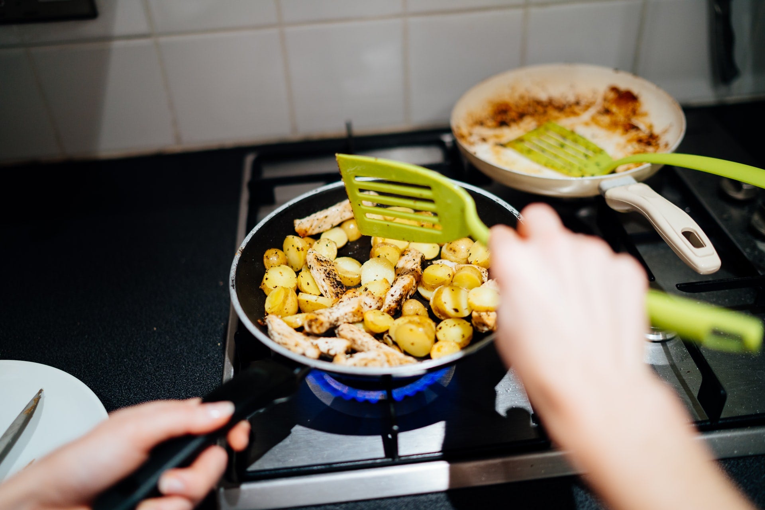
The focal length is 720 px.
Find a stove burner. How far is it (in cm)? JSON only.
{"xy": [374, 392], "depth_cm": 59.4}
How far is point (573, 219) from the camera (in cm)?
77.4
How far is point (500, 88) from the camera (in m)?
0.859
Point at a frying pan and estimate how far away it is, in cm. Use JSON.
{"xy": [611, 142], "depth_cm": 80.8}
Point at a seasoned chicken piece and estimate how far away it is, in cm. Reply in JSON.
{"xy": [342, 313], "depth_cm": 60.6}
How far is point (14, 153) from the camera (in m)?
0.915
